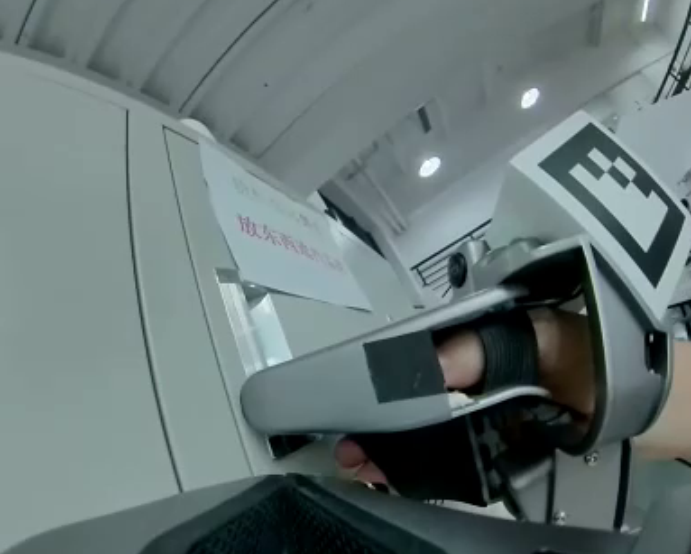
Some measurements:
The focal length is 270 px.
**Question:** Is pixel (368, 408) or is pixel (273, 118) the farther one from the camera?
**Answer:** Pixel (273, 118).

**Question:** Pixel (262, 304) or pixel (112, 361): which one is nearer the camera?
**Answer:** Pixel (112, 361).

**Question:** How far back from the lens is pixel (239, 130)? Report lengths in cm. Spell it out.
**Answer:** One hundred thirty centimetres.

